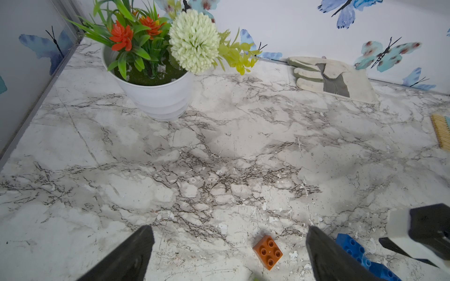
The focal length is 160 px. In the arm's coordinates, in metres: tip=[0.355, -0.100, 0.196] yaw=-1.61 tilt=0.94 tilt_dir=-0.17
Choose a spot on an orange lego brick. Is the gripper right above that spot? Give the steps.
Orange lego brick: pixel (266, 249)
Spot straight below the gripper: (207, 229)
Offset right in the image ≈ 0.089 m
Offset up in the image ≈ -0.026 m
Image right, in the arm's axes = (cos(yaw), sin(yaw)) = (cos(-1.61), sin(-1.61)) = (-0.039, -0.999)
Image up, in the arm's axes = (-sin(yaw), cos(yaw)) = (0.999, -0.039)
Move = offset right × image right + offset up × image up = 0.089 × (-0.039, -0.999) + (-0.026) × (0.999, -0.039) = (-0.029, -0.088) m
Goal = tip + move = (0.355, -0.100) + (-0.029, -0.088) = (0.326, -0.188) m
Distance to move = √((-0.029)² + (-0.088)²) = 0.093 m
Lined up (within 0.02 m)? 0.093 ≥ 0.02, so no
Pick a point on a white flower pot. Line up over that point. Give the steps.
White flower pot: pixel (163, 101)
Spot straight below the gripper: (207, 229)
Offset right in the image ≈ -0.082 m
Offset up in the image ≈ 0.164 m
Image right, in the arm's axes = (cos(yaw), sin(yaw)) = (cos(-1.61), sin(-1.61)) = (-0.039, -0.999)
Image up, in the arm's axes = (-sin(yaw), cos(yaw)) = (0.999, -0.039)
Move = offset right × image right + offset up × image up = -0.082 × (-0.039, -0.999) + 0.164 × (0.999, -0.039) = (0.167, 0.076) m
Goal = tip + move = (0.355, -0.100) + (0.167, 0.076) = (0.522, -0.024) m
Distance to move = √(0.167² + 0.076²) = 0.183 m
Already lined up (within 0.02 m)? 0.183 ≥ 0.02, so no
